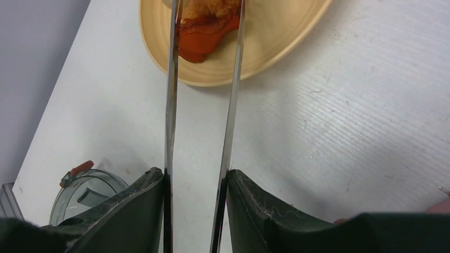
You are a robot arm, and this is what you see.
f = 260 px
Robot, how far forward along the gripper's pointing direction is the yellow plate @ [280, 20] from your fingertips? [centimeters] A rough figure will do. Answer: 13 centimeters
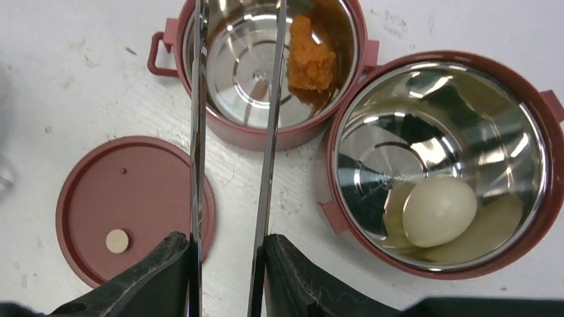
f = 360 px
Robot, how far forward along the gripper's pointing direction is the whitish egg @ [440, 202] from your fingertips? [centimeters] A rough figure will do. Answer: 9 centimeters
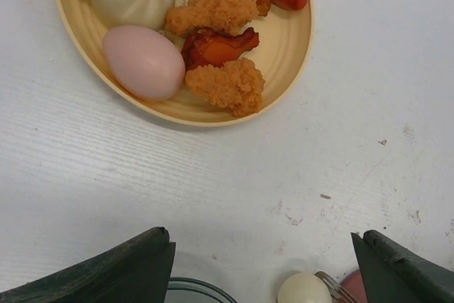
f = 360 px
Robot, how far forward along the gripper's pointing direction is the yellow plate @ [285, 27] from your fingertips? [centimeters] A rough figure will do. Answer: 24 centimeters
